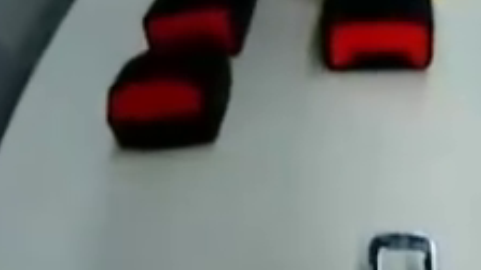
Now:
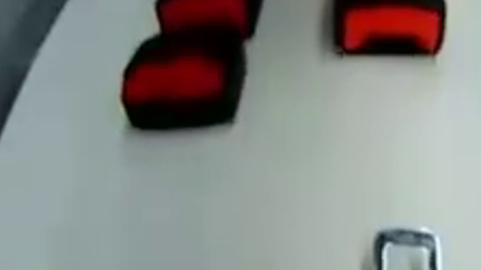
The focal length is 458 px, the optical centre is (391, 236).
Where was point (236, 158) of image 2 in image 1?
[224, 174]
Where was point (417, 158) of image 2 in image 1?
[403, 176]
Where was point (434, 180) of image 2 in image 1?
[420, 199]
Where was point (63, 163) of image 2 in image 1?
[56, 180]
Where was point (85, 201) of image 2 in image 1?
[76, 220]
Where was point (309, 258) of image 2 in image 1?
out of view
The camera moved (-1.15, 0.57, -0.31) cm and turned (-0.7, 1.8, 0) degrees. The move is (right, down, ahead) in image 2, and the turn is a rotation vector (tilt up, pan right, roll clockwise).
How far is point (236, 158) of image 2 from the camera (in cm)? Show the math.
Match in image 1: (224, 174)
Lens distortion: too large to triangulate
Depth by eye ≈ 17.8 cm
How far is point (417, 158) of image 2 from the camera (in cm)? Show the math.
Match in image 1: (403, 176)
Lens distortion: small
Without the rotation = (403, 176) rotated by (0.7, -1.8, 0) degrees = (389, 170)
Disparity in x = 389 - 417 = -28 px
Pixels from centre = 389 - 391 = -2 px
Depth = (focal length × move right - pixels from centre × move ahead) / disparity = (458 × (-1.15) - (-2) × (-0.31)) / (-28) = (-526.7 - 0.62) / (-28) = -527.32 / (-28) = 18.8 cm
